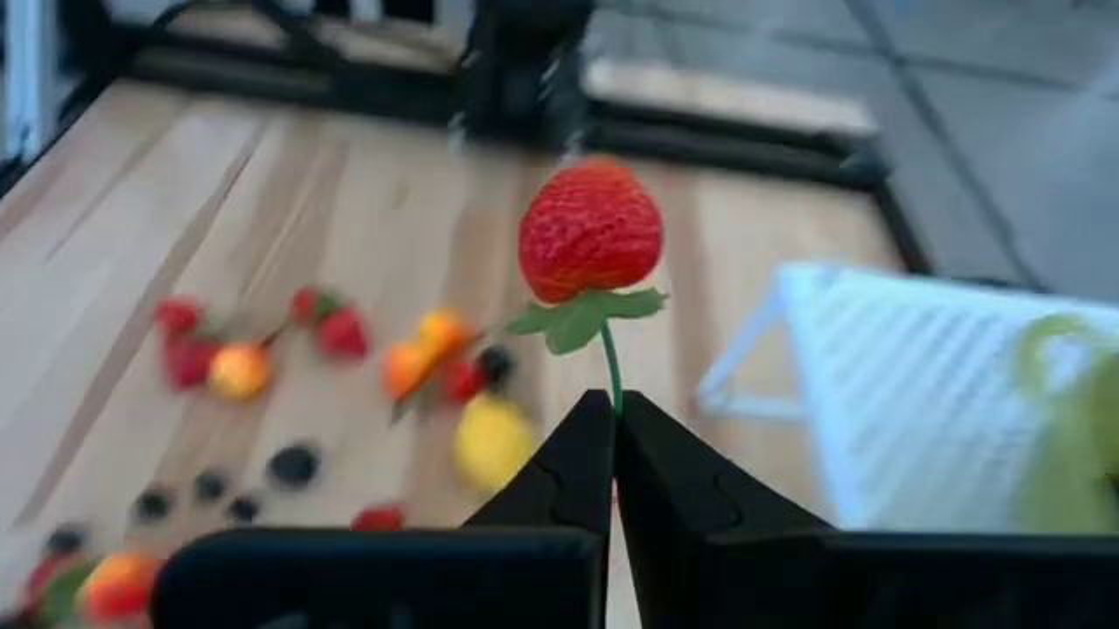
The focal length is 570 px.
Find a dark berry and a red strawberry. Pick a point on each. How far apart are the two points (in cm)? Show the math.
Dark berry: pixel (292, 463), depth: about 31.4 cm
Red strawberry: pixel (340, 331), depth: about 35.8 cm
Difference in the image plane: about 7.3 cm
Depth difference = 35.8 - 31.4 = 4.4 cm
Total distance = sqrt(difference in the image plane^2 + depth difference^2) = sqrt(7.3^2 + 4.4^2) = 8.5 cm
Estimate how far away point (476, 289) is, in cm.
42.4
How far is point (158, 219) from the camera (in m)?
0.417
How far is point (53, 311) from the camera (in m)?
0.360
